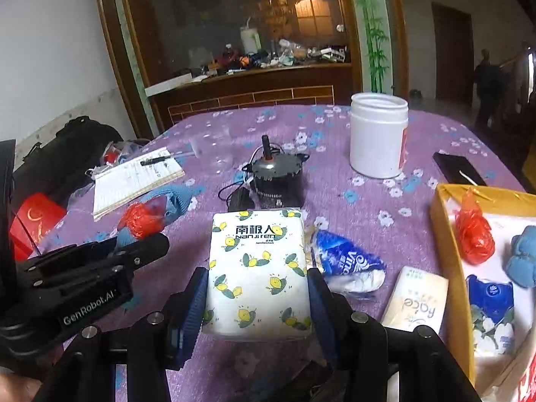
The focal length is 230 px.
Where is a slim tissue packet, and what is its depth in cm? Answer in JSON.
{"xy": [417, 301], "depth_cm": 13.4}
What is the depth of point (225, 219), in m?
0.129
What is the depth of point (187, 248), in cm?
25.1
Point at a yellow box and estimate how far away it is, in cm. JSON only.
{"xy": [447, 255], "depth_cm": 15.3}
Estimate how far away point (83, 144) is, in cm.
103.5
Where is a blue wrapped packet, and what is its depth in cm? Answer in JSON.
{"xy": [348, 263], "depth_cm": 16.9}
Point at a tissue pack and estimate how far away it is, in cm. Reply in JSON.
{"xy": [259, 255], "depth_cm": 11.3}
